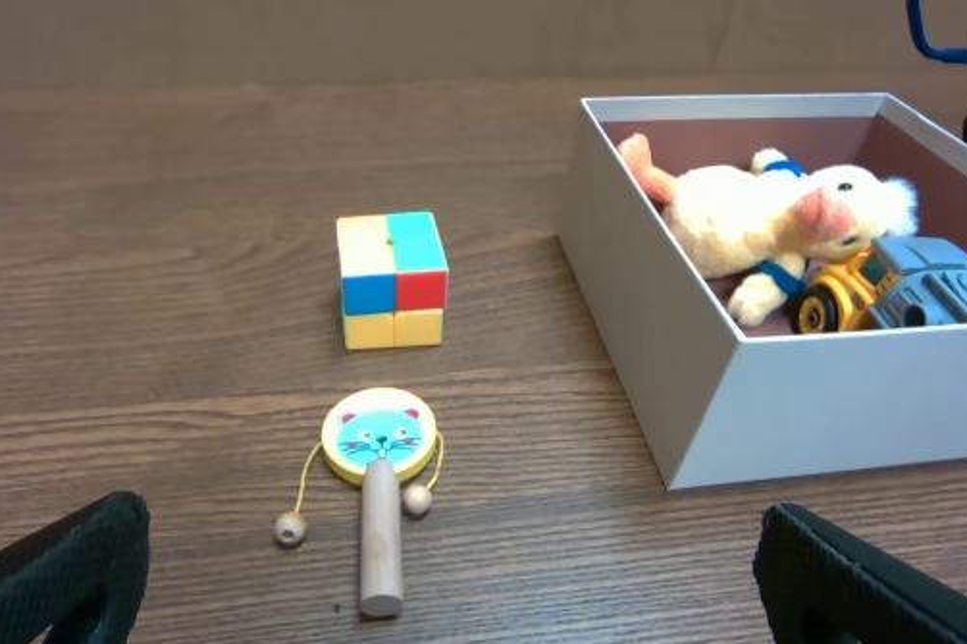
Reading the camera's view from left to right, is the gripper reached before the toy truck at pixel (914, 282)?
Yes
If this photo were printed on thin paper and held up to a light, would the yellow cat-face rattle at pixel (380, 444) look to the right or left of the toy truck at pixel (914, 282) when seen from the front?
Left
